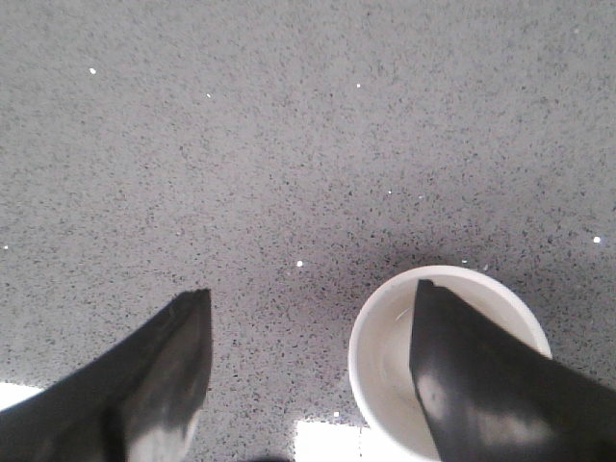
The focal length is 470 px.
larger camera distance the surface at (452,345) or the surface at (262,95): the surface at (262,95)
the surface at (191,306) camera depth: 10.5 centimetres
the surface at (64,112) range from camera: 44.7 centimetres
